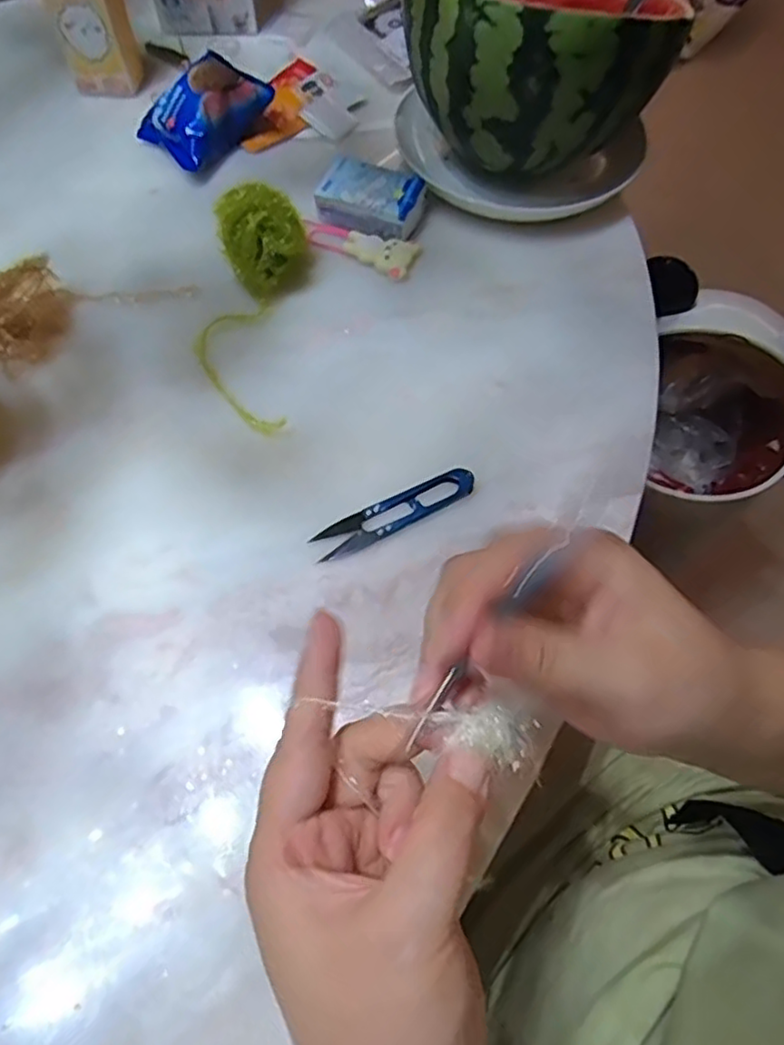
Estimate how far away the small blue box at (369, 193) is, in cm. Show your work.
Edges: (317, 186), (423, 213)
True size ≈ 8.3 cm
Apparent size = √((423 - 317)² + (213 - 186)²) = 109 px
Focal length ≈ 650 px
Depth = focal length · true size / apparent size = 650 · 8.3 / 109 = 49.5 cm
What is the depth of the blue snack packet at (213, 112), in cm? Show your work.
Edges: (249, 74), (183, 170)
True size ≈ 9.5 cm
Apparent size = √((249 - 183)² + (170 - 74)²) = 116 px
Depth = focal length · true size / apparent size = 650 · 9.5 / 116 = 53.2 cm
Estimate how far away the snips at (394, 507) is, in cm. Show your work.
Edges: (318, 561), (474, 487)
True size ≈ 10.1 cm
Apparent size = √((474 - 318)² + (561 - 487)²) = 173 px
Depth = focal length · true size / apparent size = 650 · 10.1 / 173 = 37.9 cm
